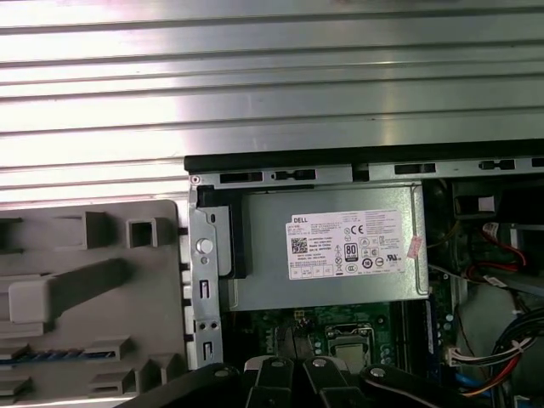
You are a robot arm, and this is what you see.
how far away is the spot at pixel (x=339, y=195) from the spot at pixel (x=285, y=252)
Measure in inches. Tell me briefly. Just about 2.0 in.
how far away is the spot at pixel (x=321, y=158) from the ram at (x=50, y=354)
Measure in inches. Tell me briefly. Just about 13.9 in.
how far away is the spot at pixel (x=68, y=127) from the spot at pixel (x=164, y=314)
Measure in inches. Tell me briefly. Just about 9.3 in.
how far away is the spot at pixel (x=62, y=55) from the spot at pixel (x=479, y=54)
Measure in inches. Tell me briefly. Just about 19.0 in.
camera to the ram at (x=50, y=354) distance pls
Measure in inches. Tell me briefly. Estimated at 13.9 in.
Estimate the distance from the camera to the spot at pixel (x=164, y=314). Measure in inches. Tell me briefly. Looks like 14.5 in.
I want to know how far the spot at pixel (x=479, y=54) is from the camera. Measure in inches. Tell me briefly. Maybe 15.3 in.
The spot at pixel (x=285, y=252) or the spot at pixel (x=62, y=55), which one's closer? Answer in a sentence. That's the spot at pixel (x=285, y=252).
